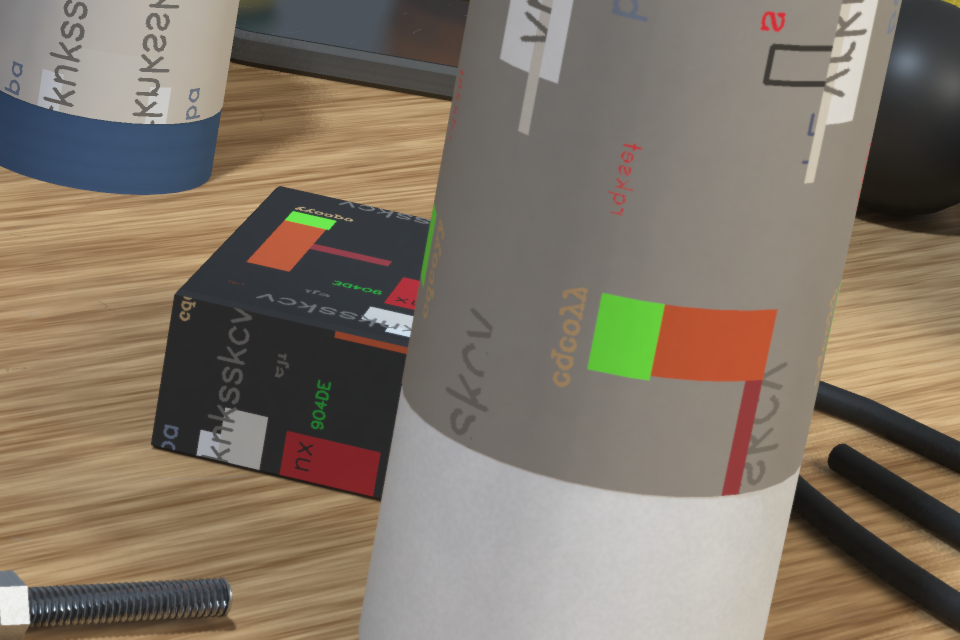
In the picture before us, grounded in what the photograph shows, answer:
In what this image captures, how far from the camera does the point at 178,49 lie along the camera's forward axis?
743 millimetres

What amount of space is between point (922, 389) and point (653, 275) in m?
0.218

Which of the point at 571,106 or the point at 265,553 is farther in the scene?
the point at 265,553

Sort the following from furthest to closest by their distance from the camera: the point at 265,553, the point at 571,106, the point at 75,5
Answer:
the point at 75,5, the point at 265,553, the point at 571,106

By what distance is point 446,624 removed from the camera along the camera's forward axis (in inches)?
21.07

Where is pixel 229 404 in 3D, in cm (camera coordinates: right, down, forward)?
(-4.1, 1.4, 61.3)

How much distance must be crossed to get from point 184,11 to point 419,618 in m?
0.232

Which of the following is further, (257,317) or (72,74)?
(72,74)

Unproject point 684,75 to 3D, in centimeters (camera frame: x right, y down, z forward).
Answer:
(2.8, -3.3, 50.3)

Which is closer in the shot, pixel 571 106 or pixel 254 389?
pixel 571 106

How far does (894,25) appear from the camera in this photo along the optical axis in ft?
1.717

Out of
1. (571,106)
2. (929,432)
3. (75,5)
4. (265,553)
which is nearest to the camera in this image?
(571,106)

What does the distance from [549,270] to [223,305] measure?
0.349ft

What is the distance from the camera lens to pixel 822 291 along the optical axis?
0.528 m

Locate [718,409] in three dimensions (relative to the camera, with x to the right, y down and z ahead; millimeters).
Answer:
(33, 13, 521)

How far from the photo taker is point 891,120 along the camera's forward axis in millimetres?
807

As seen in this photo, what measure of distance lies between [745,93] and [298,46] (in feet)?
1.186

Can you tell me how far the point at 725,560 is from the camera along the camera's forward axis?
1.747 ft

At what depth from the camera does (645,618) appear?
52.9 cm

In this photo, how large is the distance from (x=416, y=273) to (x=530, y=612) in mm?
123

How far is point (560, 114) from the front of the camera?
50.9cm

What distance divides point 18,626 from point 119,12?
0.754 feet

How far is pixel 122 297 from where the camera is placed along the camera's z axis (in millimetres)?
688
